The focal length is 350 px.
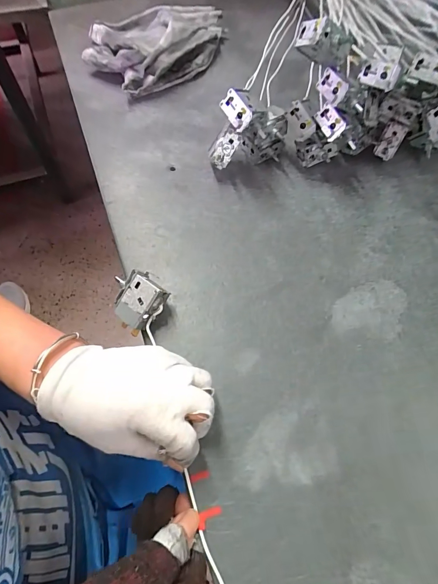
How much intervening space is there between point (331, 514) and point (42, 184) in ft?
4.397

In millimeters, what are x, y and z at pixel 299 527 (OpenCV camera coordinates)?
(62, 181, 266)

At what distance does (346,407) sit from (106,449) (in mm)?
204

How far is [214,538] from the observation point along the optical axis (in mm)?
263

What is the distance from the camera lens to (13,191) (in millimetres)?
1250

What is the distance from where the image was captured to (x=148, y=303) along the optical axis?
317 mm

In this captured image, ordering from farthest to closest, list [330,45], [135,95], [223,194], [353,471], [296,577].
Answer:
[135,95], [223,194], [330,45], [353,471], [296,577]

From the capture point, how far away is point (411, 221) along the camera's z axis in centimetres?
39.9

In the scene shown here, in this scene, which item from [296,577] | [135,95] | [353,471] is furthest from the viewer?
[135,95]

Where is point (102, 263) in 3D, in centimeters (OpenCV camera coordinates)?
(-39.9, -9.6, 118.8)

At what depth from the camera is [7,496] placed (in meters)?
0.234

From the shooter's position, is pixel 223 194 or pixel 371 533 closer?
pixel 371 533

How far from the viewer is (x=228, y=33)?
540 millimetres

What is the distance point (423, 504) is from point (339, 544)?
7.6 centimetres

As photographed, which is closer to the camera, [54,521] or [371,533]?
[371,533]

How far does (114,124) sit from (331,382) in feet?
1.392

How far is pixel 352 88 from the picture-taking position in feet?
1.135

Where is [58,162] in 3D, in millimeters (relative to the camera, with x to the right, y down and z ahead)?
(-647, -521, 1390)

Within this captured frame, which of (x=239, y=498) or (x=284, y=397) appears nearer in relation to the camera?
(x=239, y=498)

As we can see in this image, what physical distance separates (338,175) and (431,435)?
0.300 metres

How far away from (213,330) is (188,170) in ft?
0.698

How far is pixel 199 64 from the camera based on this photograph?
0.497 meters

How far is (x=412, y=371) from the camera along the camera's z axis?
1.060 ft
